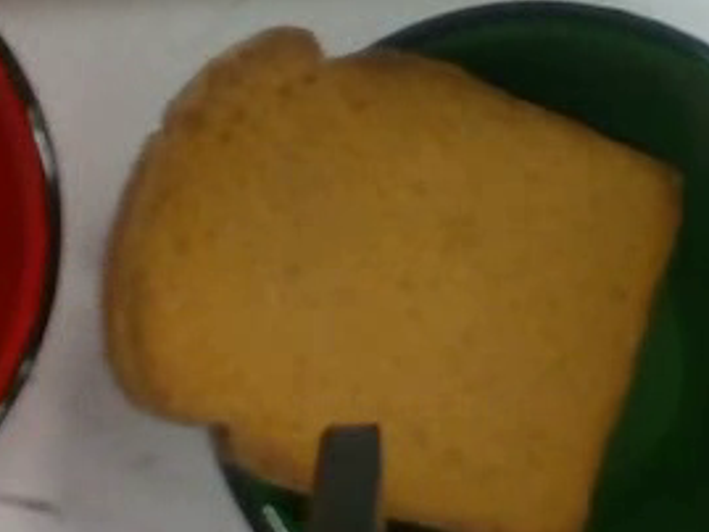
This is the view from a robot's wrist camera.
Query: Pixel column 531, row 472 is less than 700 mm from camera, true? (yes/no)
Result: yes
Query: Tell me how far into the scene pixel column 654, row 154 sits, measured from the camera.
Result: 396 mm
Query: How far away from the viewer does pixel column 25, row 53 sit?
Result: 437 mm
